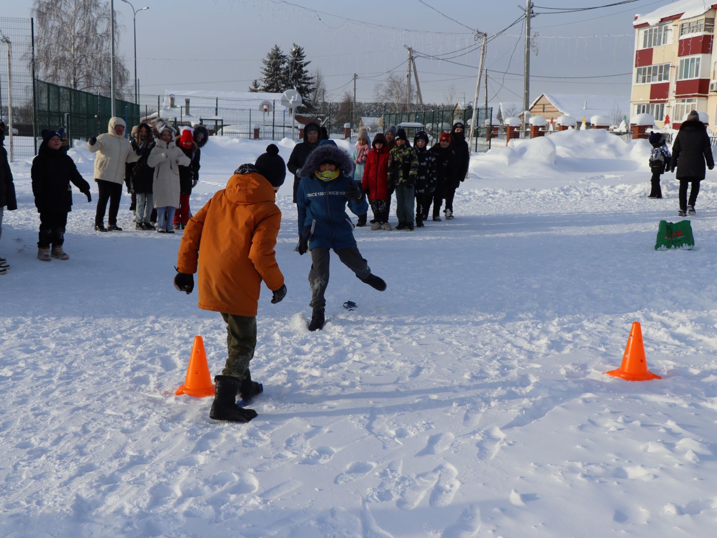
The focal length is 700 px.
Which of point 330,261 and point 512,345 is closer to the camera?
point 512,345

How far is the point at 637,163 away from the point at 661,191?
10223 millimetres

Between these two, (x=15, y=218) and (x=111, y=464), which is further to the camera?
(x=15, y=218)

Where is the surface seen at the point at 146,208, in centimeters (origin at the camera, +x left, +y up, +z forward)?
(337, 97, 1116)

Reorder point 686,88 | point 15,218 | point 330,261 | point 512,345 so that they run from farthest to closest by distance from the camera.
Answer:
1. point 686,88
2. point 15,218
3. point 330,261
4. point 512,345

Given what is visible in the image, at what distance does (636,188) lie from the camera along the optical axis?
17.2 metres

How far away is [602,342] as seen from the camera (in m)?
5.70

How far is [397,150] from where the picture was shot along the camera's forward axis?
11332mm

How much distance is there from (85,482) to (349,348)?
2530 millimetres

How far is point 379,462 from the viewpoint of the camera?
358cm

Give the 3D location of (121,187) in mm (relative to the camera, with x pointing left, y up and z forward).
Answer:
(3607, 1244, 10699)

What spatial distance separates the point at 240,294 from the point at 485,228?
8537 millimetres

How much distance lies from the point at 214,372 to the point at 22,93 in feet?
58.0

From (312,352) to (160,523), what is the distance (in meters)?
2.54

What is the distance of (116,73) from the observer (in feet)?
144

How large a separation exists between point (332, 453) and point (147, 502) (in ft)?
3.19

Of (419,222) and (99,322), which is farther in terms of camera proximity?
(419,222)

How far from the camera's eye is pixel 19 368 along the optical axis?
4.95m

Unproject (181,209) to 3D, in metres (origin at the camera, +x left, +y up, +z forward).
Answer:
(2.91, 0.97, 11.52)

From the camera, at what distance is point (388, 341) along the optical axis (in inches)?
225

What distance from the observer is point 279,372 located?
5.00 meters

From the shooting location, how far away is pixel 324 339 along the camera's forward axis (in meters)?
5.78

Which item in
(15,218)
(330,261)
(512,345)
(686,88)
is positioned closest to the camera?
(512,345)
